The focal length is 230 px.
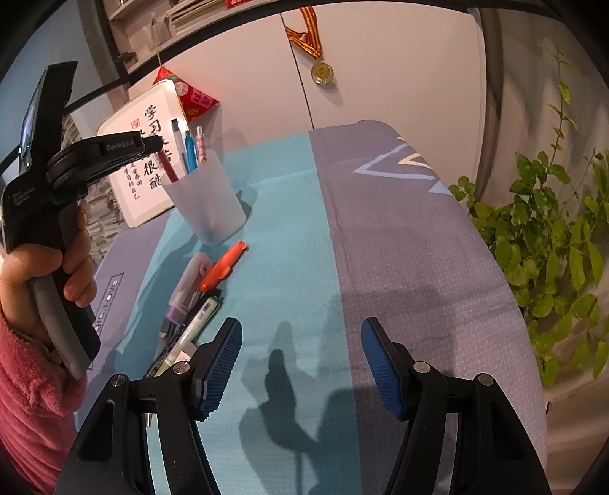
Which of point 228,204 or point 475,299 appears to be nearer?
point 475,299

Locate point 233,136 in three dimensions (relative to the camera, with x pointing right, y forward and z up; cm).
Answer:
(-20.2, 59.9, 36.3)

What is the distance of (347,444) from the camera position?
0.11 metres

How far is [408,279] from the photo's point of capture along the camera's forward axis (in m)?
0.18

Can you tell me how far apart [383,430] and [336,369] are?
0.179 feet

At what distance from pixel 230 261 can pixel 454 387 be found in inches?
8.56

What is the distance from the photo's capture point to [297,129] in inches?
22.94

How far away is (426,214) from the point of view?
0.22 metres

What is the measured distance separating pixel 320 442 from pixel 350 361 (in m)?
0.06

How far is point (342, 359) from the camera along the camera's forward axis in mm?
151

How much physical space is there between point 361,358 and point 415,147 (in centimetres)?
65.8

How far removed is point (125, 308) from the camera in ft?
0.78

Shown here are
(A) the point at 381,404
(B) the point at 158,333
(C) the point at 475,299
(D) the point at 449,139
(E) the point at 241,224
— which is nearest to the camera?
(A) the point at 381,404

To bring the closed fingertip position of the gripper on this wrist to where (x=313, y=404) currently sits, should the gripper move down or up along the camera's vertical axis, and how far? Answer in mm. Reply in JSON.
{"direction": "down", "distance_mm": 59}

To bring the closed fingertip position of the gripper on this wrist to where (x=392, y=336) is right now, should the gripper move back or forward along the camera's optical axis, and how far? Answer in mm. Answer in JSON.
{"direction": "forward", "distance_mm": 21}

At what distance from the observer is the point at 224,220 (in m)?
0.26

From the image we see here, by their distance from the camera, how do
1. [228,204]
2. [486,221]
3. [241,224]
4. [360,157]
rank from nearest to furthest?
[228,204] < [241,224] < [360,157] < [486,221]

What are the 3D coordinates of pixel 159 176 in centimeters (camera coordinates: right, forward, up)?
(-25.6, 34.4, 14.9)

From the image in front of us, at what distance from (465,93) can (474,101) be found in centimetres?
4.3

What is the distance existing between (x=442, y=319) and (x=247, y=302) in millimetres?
162

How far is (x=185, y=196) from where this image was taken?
214 mm

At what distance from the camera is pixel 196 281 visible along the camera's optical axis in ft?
0.71

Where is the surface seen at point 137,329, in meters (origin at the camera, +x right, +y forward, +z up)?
(-0.188, 0.211, -0.080)

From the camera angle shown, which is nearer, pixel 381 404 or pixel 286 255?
pixel 381 404

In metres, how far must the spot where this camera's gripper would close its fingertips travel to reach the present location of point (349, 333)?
0.05

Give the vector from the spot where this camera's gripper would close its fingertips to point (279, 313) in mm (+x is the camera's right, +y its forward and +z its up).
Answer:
(-20, 59, -8)

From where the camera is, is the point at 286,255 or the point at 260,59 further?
the point at 260,59
